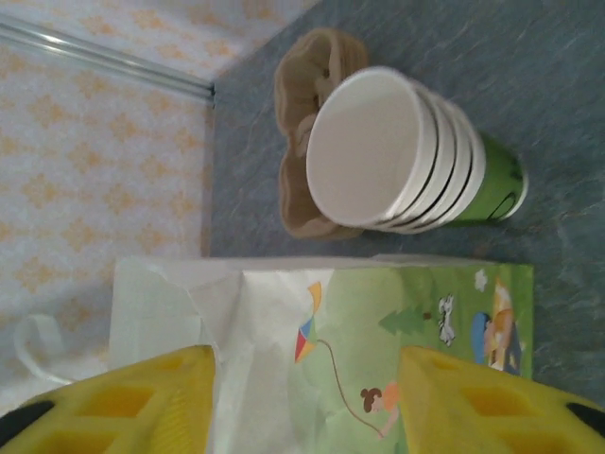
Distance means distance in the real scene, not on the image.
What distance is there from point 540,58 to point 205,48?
58.0 centimetres

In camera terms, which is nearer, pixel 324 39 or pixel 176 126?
pixel 324 39

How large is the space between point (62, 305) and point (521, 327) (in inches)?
27.71

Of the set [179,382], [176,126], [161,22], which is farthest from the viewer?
[176,126]

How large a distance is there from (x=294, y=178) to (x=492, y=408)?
348 mm

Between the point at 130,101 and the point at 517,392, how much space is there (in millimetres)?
824

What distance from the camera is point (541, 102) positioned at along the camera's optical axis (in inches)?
11.07

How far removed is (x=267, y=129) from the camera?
0.59 meters

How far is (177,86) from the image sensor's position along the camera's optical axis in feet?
2.55

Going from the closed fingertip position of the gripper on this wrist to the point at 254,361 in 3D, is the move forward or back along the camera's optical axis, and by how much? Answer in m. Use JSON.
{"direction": "forward", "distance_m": 0.032}

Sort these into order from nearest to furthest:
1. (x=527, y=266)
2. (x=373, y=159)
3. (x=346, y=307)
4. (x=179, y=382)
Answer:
1. (x=179, y=382)
2. (x=346, y=307)
3. (x=373, y=159)
4. (x=527, y=266)

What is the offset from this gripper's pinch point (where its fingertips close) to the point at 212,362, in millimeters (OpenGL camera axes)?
(-23, 1, 3)

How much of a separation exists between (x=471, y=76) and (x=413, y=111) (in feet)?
0.63

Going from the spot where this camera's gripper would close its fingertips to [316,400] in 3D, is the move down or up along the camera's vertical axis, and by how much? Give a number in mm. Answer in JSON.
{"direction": "down", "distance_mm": 32}

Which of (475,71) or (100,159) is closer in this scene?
(475,71)

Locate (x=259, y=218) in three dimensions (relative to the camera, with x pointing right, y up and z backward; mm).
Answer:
(-75, 9, -593)

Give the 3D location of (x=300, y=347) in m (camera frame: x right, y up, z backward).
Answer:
(-0.002, -0.046, -0.138)

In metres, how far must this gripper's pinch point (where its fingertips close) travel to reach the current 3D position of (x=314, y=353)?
0.05

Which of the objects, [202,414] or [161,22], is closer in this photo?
[202,414]

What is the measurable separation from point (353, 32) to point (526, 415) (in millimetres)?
471

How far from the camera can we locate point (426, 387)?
7.3cm

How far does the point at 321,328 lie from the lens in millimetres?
146

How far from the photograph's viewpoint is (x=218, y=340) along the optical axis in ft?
0.39

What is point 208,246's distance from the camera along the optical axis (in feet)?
2.43

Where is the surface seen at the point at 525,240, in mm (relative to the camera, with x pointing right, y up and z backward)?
(169, -13, -284)

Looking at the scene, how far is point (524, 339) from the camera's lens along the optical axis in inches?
10.52

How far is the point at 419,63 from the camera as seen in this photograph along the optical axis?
372mm
